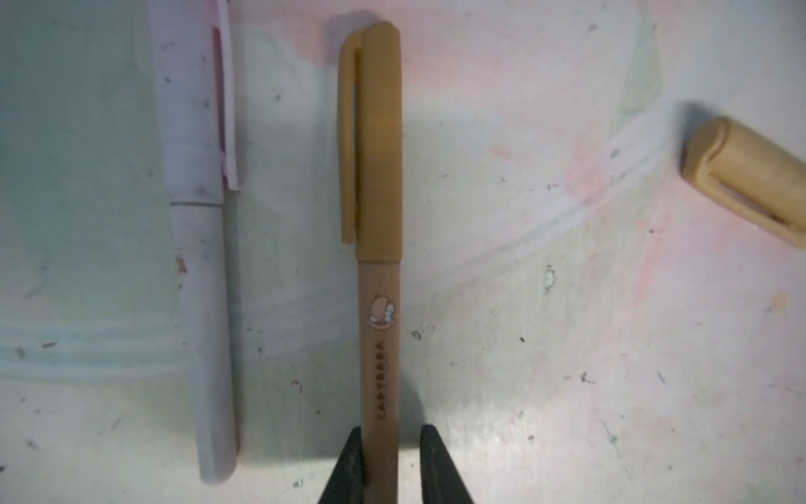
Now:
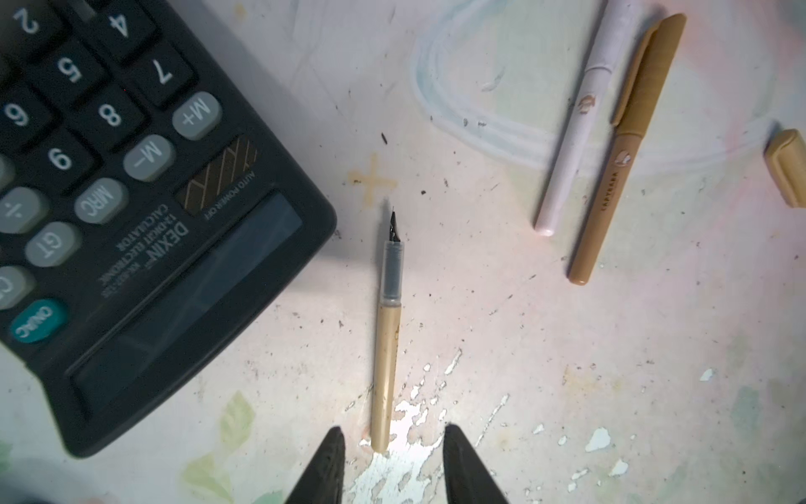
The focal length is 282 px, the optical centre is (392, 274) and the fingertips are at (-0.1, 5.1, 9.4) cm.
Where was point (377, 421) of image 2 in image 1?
out of view
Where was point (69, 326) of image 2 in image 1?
out of view
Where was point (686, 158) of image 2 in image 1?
[485, 251]
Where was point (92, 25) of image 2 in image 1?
out of view
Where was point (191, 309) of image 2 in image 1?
out of view
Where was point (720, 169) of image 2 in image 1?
[581, 237]
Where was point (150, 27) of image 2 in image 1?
out of view
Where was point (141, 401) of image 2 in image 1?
out of view
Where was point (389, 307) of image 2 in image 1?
out of view
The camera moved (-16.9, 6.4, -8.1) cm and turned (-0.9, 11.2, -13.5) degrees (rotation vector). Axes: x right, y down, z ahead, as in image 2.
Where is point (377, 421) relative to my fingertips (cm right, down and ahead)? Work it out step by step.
Match in image 1: out of view, so can't triangulate
Depth ≈ 15.9 cm
Right of the camera ≈ -0.8 cm
Down from the camera ≈ 7.7 cm
Offset = (right, down, depth) - fingertips = (-0.8, 7.7, 15.9) - (-0.1, 5.1, 9.4) = (-0.7, 2.6, 6.5) cm
Between the fingers? no
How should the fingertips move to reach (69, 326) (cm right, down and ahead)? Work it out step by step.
Match in image 1: out of view, so can't triangulate
Depth ≈ 10.2 cm
Right of the camera ≈ -11.7 cm
Down from the camera ≈ 1.7 cm
Offset = (right, down, depth) - fingertips = (-11.7, 1.7, 10.2) - (-0.1, 5.1, 9.4) = (-11.6, -3.4, 0.8) cm
Between the fingers? no
